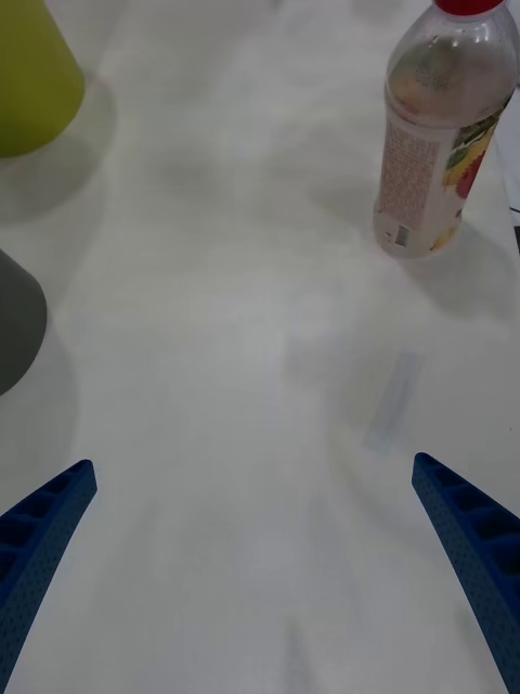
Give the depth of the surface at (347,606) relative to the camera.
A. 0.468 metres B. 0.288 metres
B
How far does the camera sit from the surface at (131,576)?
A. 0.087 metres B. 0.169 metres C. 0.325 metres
C
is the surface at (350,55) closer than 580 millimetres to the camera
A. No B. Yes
B
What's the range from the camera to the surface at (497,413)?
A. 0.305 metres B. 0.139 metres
A
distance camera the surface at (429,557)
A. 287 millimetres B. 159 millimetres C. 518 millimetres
A
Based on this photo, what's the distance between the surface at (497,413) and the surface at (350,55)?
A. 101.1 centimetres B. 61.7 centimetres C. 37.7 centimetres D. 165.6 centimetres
C
